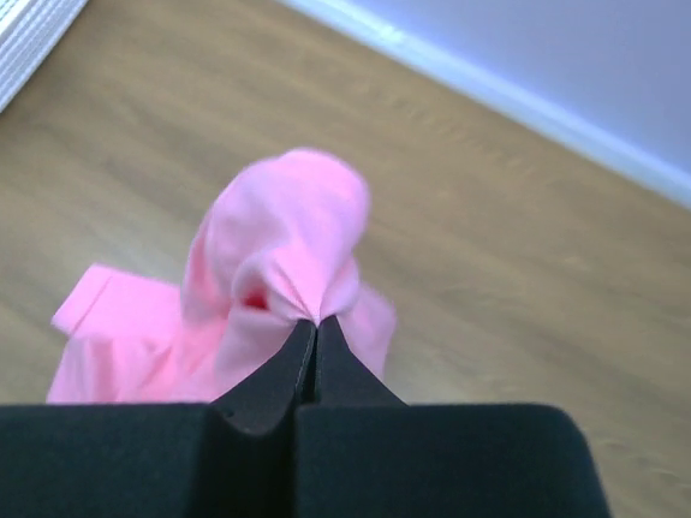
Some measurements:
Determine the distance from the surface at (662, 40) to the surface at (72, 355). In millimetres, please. 630 mm
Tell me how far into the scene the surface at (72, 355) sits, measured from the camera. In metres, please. 0.431 m
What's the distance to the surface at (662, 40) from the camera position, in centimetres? 45.5 cm
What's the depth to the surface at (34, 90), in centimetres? 53.3 cm
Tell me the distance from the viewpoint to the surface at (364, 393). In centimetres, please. 8.3 cm
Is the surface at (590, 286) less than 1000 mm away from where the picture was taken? yep
